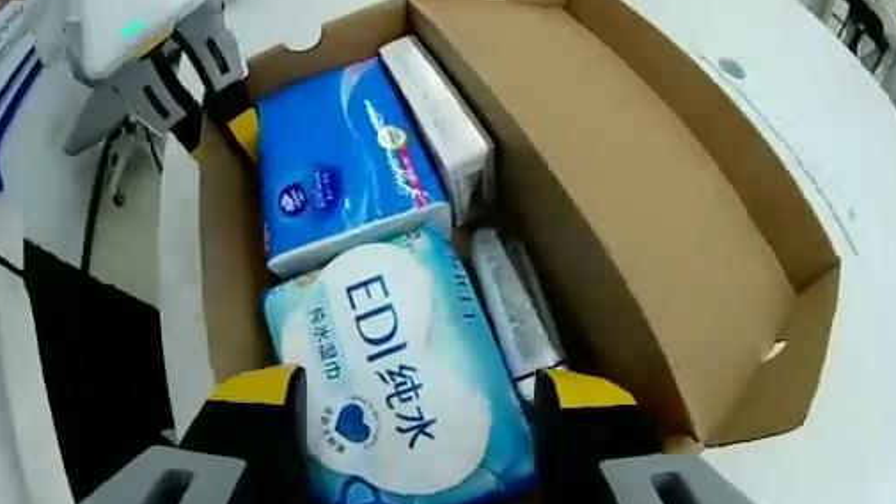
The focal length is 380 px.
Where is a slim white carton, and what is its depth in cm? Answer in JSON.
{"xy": [435, 119], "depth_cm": 19.5}
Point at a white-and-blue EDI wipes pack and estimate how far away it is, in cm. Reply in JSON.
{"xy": [396, 403], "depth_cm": 12.9}
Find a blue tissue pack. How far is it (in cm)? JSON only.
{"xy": [343, 164], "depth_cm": 19.6}
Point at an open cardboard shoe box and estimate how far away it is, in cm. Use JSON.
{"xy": [662, 183], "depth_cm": 15.7}
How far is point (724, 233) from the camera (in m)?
0.148
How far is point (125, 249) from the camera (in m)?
1.296
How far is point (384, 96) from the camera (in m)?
0.224
